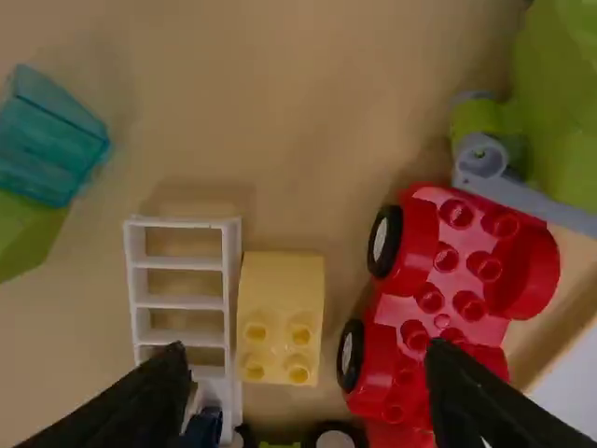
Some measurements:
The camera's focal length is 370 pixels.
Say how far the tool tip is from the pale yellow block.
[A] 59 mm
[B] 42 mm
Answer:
B
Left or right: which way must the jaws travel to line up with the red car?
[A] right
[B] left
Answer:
A
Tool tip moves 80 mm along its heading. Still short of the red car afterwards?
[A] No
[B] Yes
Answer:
A
